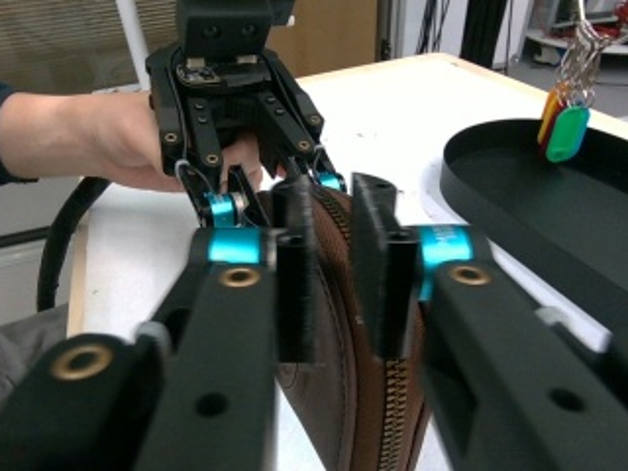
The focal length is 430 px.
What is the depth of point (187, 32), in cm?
20.6
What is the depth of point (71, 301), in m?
0.292
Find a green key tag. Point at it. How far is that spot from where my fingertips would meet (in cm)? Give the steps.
Where the fingertips would meet: pixel (329, 268), depth ≈ 11.2 cm
Green key tag: pixel (572, 120), depth ≈ 34.0 cm
Forward = object depth - fingertip depth = 34.0 - 11.2 = 22.8 cm
Right of the fingertips ≈ 21.4 cm
Down from the fingertips ≈ -10.1 cm
Distance = sqrt(forward^2 + right^2 + down^2) = sqrt(22.8^2 + 21.4^2 + (-10.1)^2) = 32.9 cm
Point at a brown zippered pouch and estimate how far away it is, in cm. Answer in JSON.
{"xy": [352, 393], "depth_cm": 11.9}
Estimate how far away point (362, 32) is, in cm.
181.2
